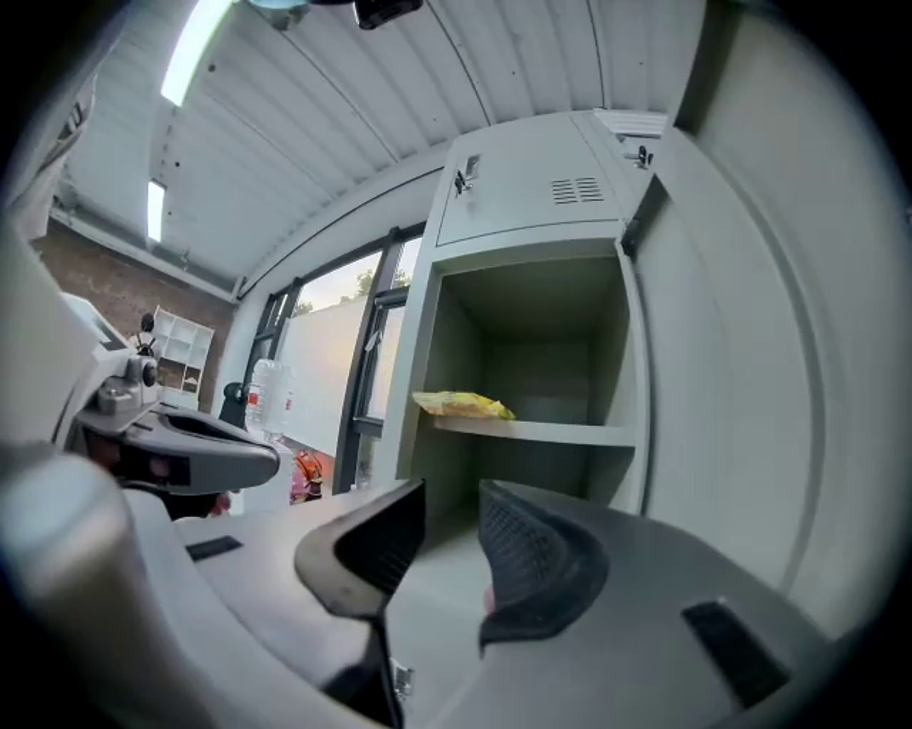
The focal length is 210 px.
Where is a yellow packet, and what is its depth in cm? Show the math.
Pixel: (463, 405)
Opposite edges: (414, 401), (505, 407)
Size in pixels = √((505 - 414)² + (407 - 401)²) = 91 px
True size ≈ 10.5 cm
Depth = focal length × true size / size in pixels = 210 × 10.5 / 91 = 24.2 cm
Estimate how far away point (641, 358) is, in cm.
15.8
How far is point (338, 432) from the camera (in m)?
1.347
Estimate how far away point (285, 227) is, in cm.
181.9
